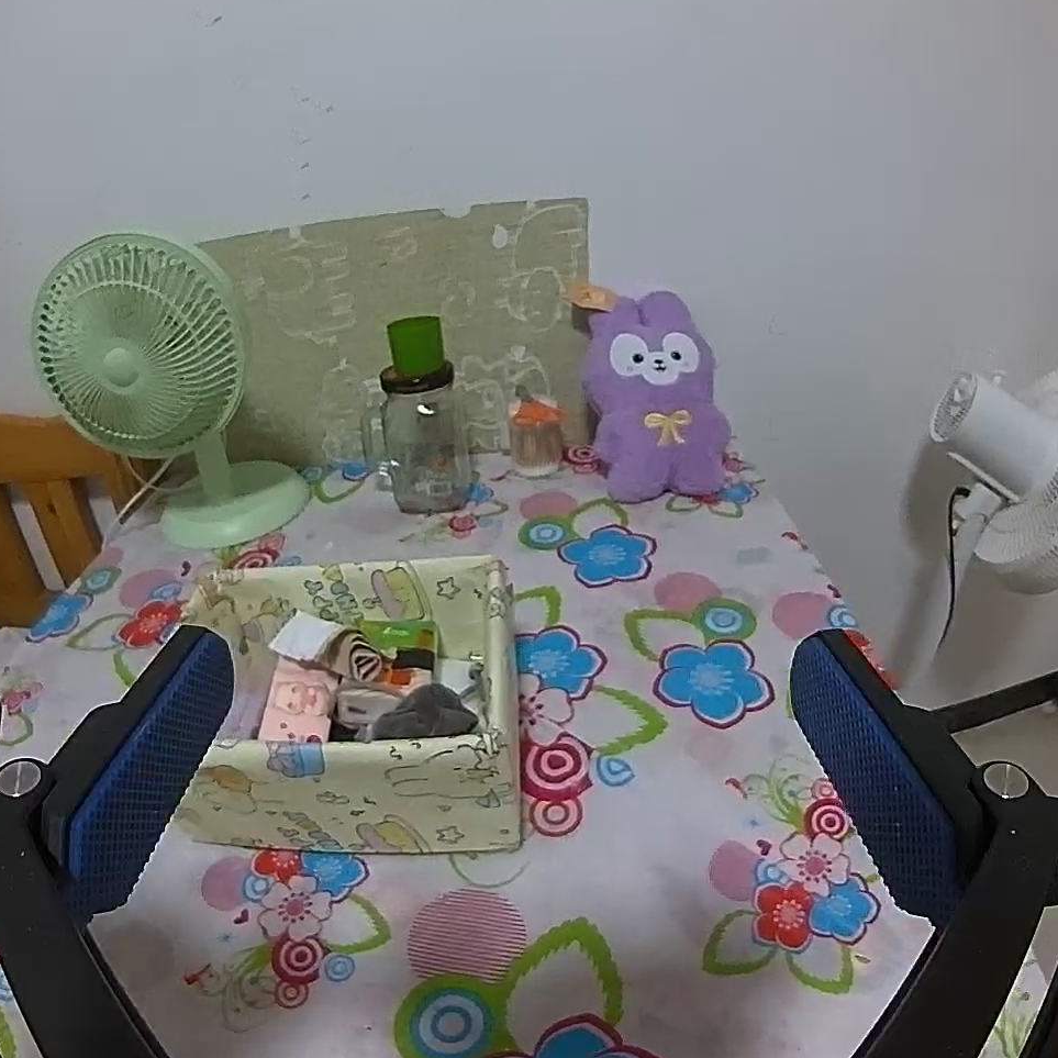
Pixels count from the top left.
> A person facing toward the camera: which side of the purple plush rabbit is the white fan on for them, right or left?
left
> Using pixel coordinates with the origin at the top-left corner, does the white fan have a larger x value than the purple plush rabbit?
yes
